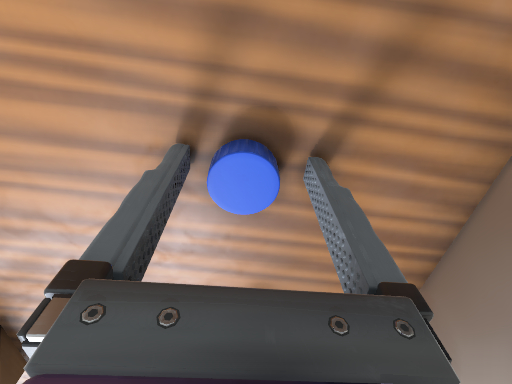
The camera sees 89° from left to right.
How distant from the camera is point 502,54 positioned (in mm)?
139

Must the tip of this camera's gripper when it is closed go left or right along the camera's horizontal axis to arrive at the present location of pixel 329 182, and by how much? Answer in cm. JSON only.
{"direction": "right", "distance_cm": 4.3}

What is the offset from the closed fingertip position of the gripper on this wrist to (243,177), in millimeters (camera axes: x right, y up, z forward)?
(-3, -10, -15)

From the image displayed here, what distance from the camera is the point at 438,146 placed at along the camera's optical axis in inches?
6.53

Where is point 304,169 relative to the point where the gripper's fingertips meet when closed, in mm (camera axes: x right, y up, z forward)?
(37, -4, 5)

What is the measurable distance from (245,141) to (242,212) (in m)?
0.045

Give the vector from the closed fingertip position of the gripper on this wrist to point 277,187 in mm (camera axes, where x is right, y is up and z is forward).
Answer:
(18, -16, -11)

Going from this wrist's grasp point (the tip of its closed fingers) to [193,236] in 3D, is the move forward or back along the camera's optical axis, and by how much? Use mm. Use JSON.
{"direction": "forward", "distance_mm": 34}

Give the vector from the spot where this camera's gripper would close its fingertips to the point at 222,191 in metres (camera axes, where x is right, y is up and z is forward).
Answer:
(-0.016, -0.019, -0.010)

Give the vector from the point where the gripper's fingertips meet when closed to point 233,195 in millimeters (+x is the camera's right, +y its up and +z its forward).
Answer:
(-9, -21, -9)

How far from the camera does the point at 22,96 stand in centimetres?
14.5

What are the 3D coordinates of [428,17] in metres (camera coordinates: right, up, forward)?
(0.086, 0.087, 0.129)

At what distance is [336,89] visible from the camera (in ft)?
0.480

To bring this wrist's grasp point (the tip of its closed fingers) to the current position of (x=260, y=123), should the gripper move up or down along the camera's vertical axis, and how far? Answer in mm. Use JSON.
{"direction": "up", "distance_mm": 22}

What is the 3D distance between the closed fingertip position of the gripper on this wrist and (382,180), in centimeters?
9.3

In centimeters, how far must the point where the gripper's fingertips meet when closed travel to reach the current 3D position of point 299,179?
3.7

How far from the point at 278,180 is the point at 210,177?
4.0cm

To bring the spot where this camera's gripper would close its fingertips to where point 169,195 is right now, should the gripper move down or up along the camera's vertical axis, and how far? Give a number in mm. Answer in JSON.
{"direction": "down", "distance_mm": 21}

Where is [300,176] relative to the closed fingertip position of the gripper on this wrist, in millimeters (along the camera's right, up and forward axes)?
(35, -9, 8)

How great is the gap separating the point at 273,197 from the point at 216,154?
0.144 feet
